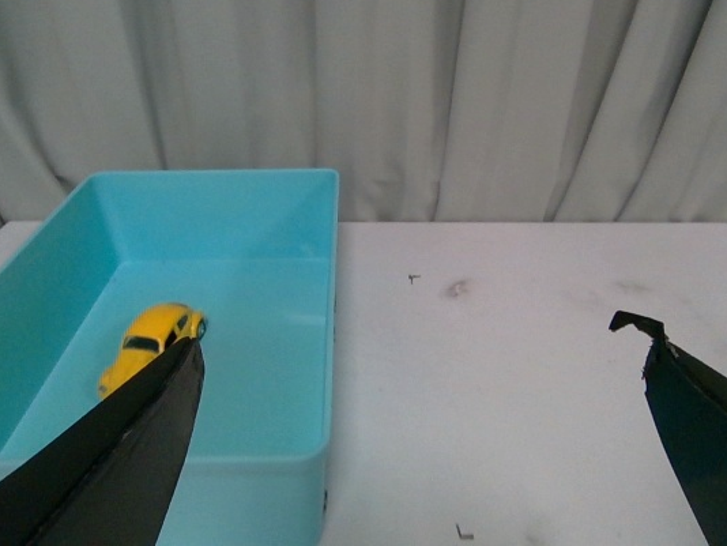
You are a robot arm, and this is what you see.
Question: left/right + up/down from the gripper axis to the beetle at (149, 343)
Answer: Left: 16.2 cm, down: 19.6 cm.

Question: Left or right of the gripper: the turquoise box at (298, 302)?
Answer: Left.

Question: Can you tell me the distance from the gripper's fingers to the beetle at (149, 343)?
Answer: 33.3 cm.

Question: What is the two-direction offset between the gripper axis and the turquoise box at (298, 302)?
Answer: Left: 6.9 cm, down: 24.5 cm.

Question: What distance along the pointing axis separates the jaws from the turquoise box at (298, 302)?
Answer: 32.7 cm.

